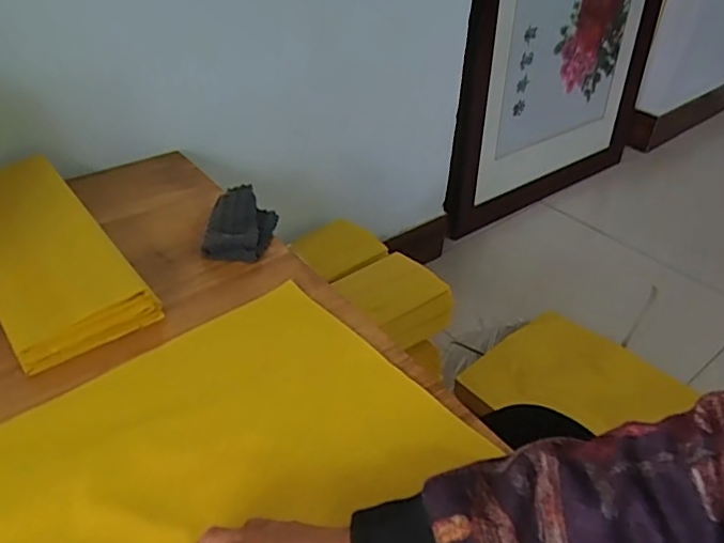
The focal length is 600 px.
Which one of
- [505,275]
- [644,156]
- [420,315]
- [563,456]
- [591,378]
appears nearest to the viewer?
[563,456]

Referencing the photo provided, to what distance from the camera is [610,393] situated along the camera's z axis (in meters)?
1.052

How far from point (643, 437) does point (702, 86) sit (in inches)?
89.63

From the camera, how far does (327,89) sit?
1.095 metres

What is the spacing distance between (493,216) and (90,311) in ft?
3.873

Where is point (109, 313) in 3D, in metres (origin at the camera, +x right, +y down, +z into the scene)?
(-0.225, 0.038, 0.532)

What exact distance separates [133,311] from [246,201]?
0.199 metres

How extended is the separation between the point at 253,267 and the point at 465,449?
29.7 centimetres

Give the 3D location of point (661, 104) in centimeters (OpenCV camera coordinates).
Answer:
(104.7, -58.5, 208.4)

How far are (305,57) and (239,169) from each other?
0.892 ft

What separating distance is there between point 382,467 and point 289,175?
0.845 m

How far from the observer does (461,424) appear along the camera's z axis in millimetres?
479

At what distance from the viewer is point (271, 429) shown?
466 millimetres

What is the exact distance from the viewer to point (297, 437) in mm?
463

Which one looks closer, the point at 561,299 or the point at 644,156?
the point at 561,299

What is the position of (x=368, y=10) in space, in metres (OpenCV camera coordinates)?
(0.011, -0.430, 0.979)

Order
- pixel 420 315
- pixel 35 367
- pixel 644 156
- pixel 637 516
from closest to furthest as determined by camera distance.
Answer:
pixel 637 516, pixel 35 367, pixel 420 315, pixel 644 156

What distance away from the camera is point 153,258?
2.121 ft

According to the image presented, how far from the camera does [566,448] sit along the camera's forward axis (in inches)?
12.86

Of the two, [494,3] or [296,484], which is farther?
[494,3]

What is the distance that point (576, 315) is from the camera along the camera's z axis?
1451 millimetres

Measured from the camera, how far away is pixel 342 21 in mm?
1010

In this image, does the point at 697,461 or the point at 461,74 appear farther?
the point at 461,74
